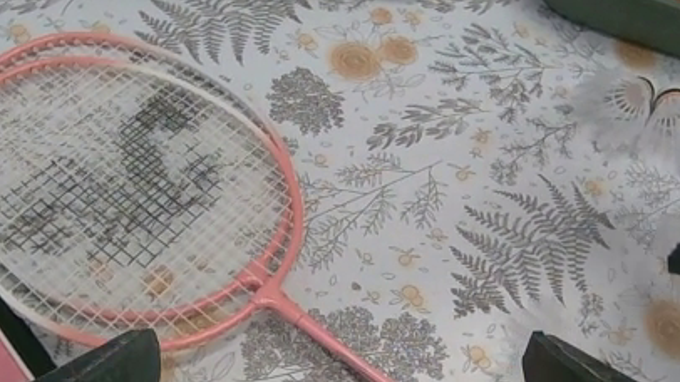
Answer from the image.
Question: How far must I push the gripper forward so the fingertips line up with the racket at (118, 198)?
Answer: 22.8 centimeters

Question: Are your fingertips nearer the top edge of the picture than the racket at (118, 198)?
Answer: no

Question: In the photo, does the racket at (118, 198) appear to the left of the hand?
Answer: yes

